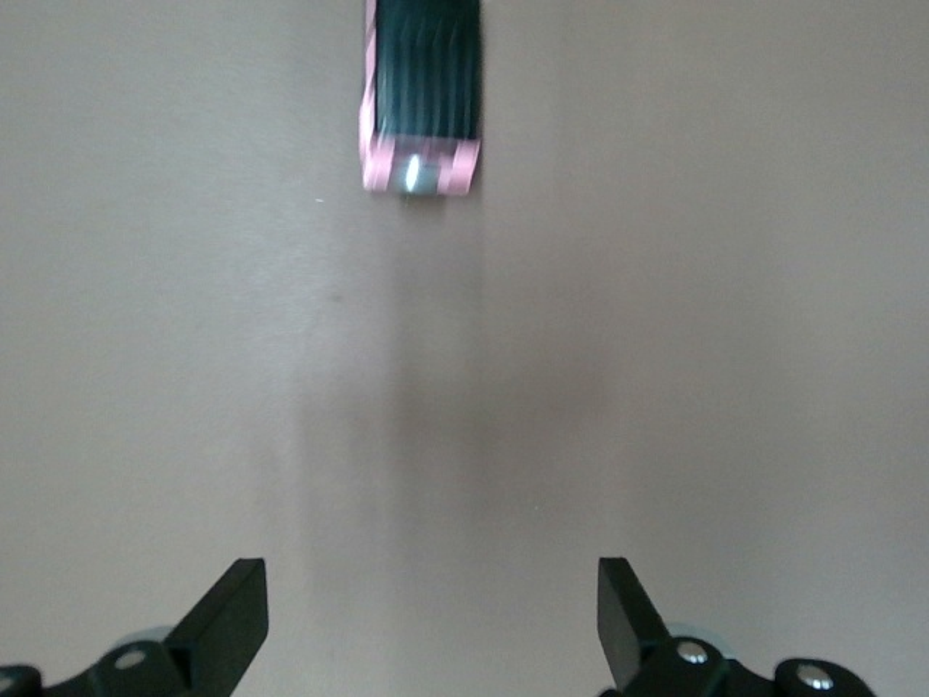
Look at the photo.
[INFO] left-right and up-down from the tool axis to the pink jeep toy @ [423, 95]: left by 0.4in and up by 6.7in
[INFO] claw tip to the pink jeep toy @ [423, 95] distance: 7.7in
